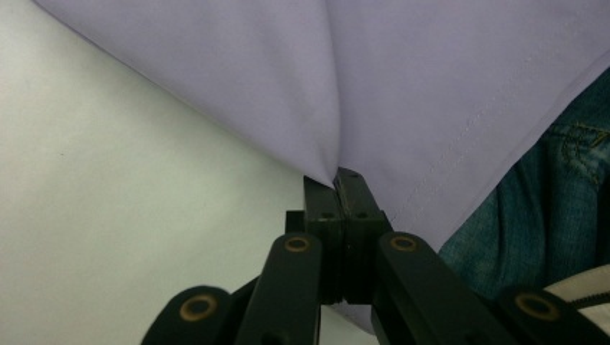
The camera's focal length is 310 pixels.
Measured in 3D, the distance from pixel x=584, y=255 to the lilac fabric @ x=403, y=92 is 178 mm.
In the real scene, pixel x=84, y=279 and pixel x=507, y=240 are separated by 236 mm, point to point.
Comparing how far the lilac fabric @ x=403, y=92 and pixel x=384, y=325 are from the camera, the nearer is pixel x=384, y=325.
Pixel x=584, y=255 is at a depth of 194 mm.
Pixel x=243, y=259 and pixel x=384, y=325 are 59 mm apart.
